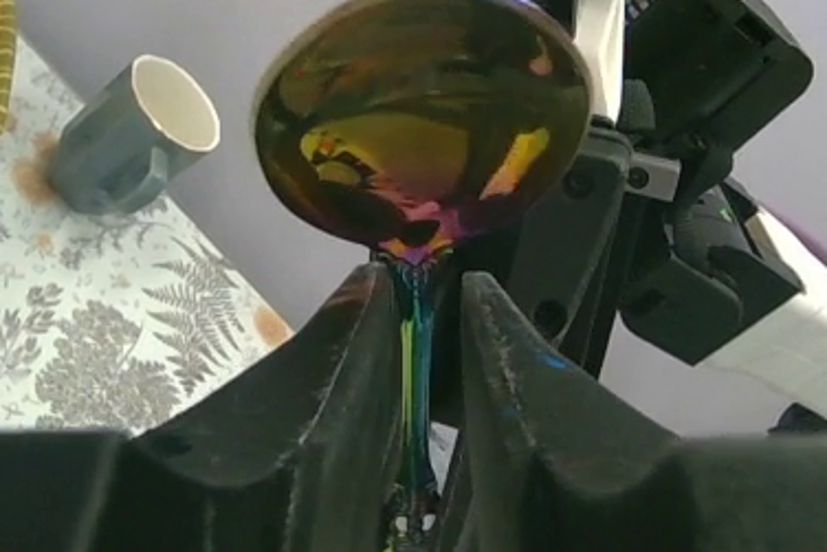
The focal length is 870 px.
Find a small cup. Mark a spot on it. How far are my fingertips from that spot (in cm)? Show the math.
Where the fingertips would meet: at (423, 286), depth ≈ 14.9 cm
Small cup: at (144, 130), depth ≈ 58.2 cm
Forward = object depth − fingertip depth = 58.2 − 14.9 = 43.3 cm
Right of the fingertips ≈ -19.3 cm
Down from the fingertips ≈ -5.2 cm
Total distance = √(forward² + right² + down²) = √(43.3² + (-19.3)² + (-5.2)²) = 47.7 cm
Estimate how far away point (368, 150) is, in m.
0.108
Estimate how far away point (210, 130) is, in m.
0.636
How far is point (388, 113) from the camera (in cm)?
10.3
